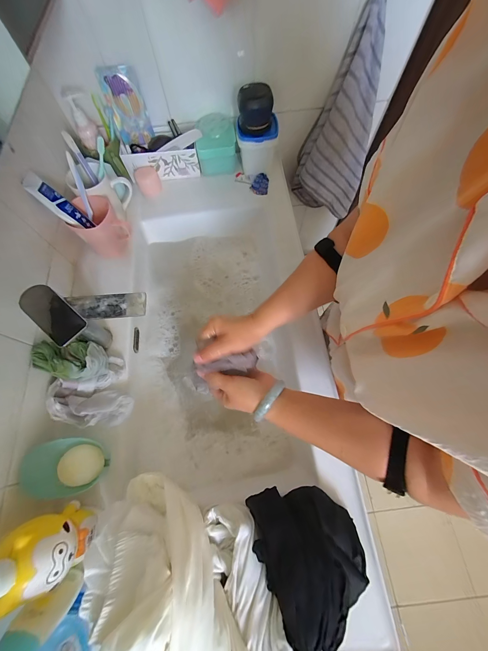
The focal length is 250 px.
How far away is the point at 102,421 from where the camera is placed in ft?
1.447

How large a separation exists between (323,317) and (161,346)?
0.362 m

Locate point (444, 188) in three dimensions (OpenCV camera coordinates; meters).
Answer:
(0.163, -0.111, 0.203)

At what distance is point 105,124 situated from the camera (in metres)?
0.592

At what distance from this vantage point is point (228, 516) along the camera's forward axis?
357mm

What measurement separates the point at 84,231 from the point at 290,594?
644 mm

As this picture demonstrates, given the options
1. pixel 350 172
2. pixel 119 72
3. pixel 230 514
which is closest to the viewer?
pixel 230 514

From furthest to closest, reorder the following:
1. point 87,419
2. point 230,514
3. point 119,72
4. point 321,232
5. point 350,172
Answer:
1. point 321,232
2. point 350,172
3. point 119,72
4. point 87,419
5. point 230,514

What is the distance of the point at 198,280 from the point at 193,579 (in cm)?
53.3

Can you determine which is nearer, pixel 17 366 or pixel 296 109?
pixel 17 366

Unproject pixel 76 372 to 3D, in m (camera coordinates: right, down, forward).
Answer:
(-0.283, 0.080, 0.421)

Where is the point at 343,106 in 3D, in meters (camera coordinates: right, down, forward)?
(0.228, -0.503, 0.572)

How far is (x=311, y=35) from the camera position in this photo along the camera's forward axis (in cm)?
50.1

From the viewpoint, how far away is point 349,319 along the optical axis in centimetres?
29.1

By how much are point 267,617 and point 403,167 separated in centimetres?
50.8

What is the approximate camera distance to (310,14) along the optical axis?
18.47 inches

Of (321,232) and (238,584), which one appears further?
(321,232)

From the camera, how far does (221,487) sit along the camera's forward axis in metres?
0.435

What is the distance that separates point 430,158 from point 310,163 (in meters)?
0.582

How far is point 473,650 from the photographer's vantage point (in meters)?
0.863

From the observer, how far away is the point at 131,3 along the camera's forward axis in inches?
22.81

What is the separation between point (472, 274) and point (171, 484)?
43.9 cm

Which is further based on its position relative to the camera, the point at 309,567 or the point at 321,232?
the point at 321,232
